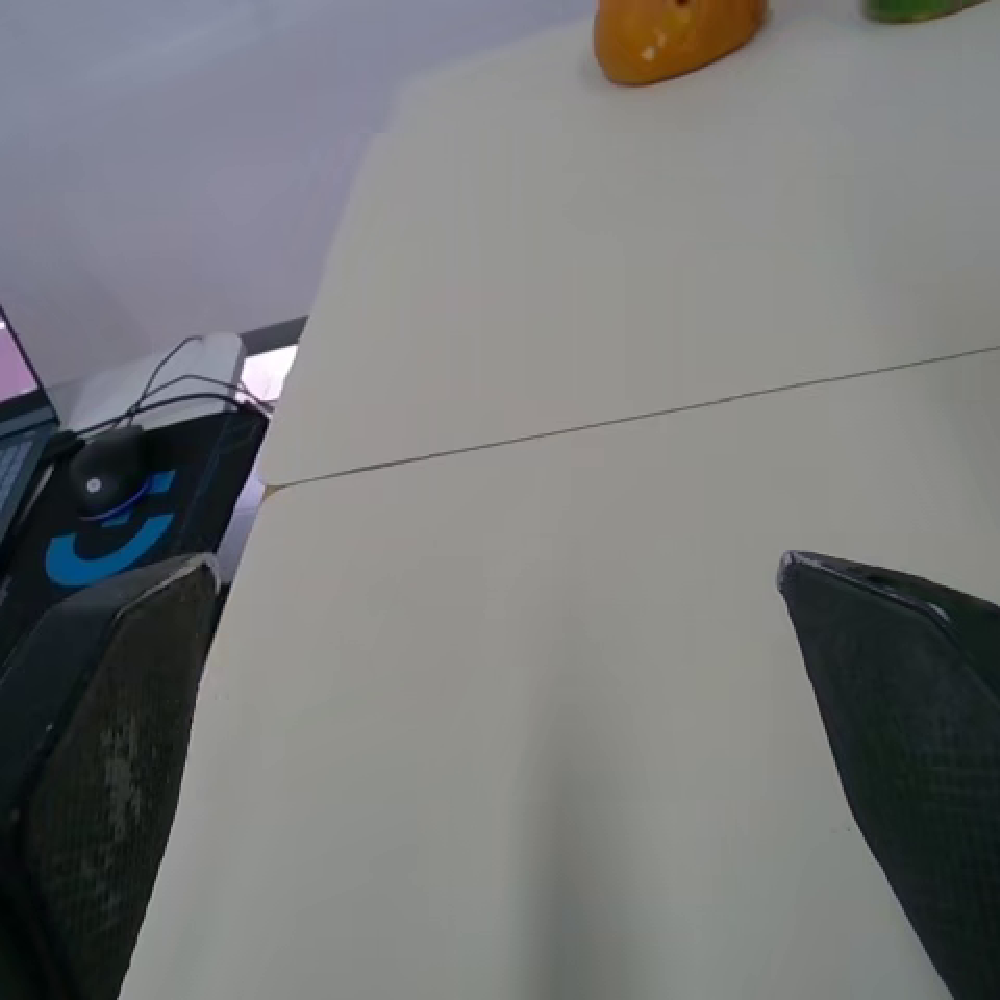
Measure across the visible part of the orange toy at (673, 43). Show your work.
Real size ≈ 7.8 cm
Endpoints: (592, 43), (746, 43)
Apparent size = 746 − 592 = 154 px
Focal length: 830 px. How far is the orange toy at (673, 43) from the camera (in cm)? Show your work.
Distance from the camera = focal length × real size / apparent size = 830 × 7.8 / 154 = 42.0 cm
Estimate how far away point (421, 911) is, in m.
0.173
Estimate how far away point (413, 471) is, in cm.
27.9
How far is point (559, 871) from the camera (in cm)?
16.8
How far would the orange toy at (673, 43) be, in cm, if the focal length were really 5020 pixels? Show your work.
Distance from the camera = focal length × real size / apparent size = 5020 × 7.8 / 154 = 254.3 cm
